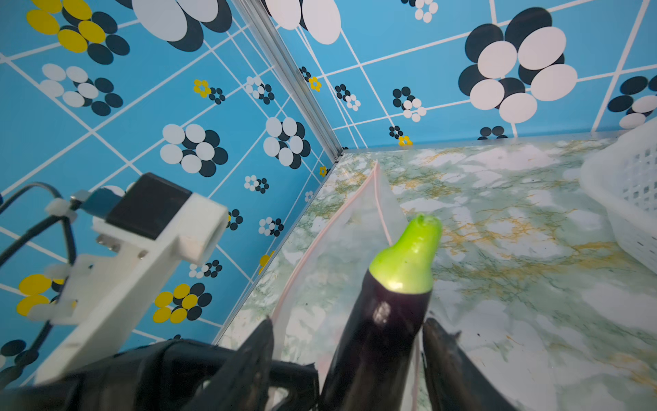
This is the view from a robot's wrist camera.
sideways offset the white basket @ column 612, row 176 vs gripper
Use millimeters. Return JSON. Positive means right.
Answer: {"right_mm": 270}
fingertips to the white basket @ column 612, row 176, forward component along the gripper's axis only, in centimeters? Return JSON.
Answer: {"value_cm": 15.6}
